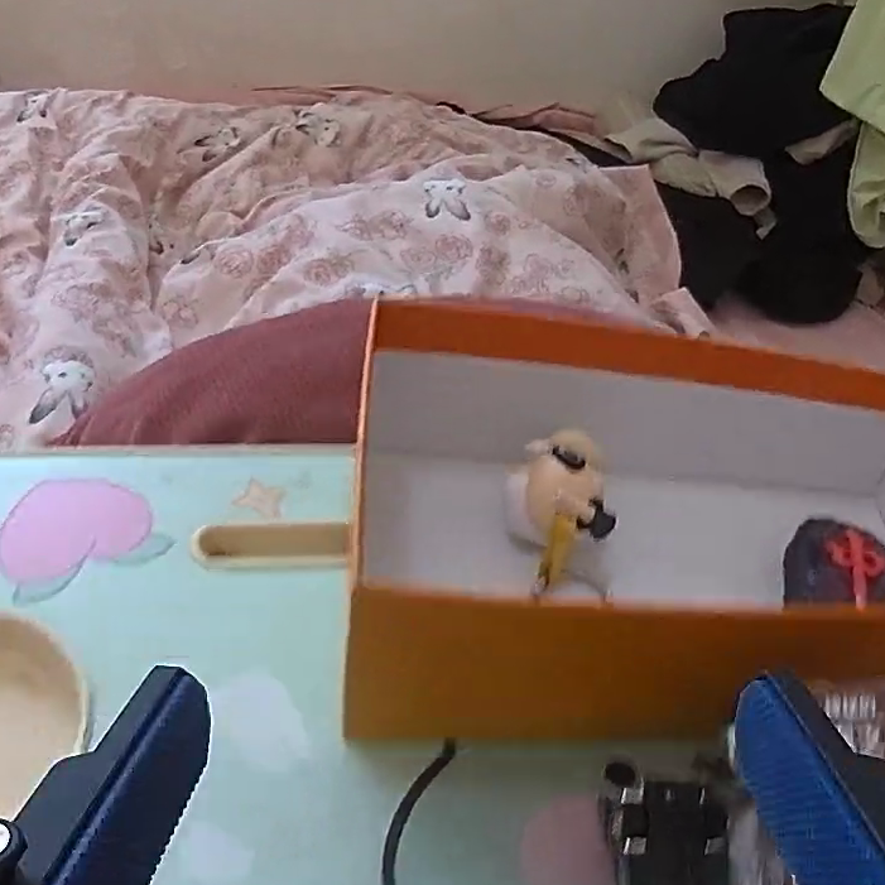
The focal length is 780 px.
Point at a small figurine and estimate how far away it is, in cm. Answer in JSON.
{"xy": [559, 489], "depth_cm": 26.4}
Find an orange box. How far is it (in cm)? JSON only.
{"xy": [727, 443], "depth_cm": 30.8}
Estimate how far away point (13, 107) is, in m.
0.761
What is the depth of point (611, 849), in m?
0.196
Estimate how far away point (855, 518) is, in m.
0.319
